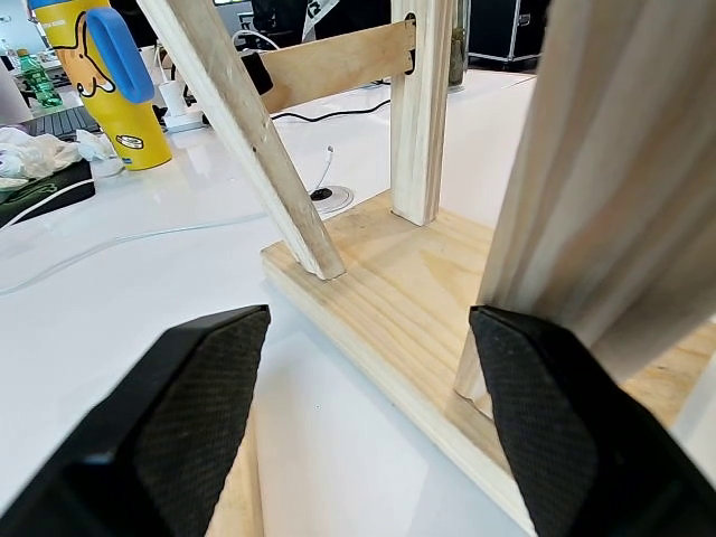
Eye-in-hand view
Input: Tell me the distance between the camera and the spot at pixel x=263, y=436.
Output: I'd say 0.170 m.
Input: Could you tell me how far apart the spot at pixel x=583, y=328 and the spot at pixel x=446, y=214 really are?
Output: Around 0.195 m.
Input: Depth reading at the spot at pixel x=113, y=184?
Output: Its depth is about 0.462 m.
Input: Which one is more distant from the lens: the spot at pixel x=242, y=82 or the spot at pixel x=446, y=214?
Output: the spot at pixel x=446, y=214
Input: How far is the spot at pixel x=583, y=328 from me, looking through this camera?
Output: Roughly 0.078 m.
Input: Is the spot at pixel x=349, y=60 further back in the scene than the spot at pixel x=79, y=87? Return a boolean.
Output: false
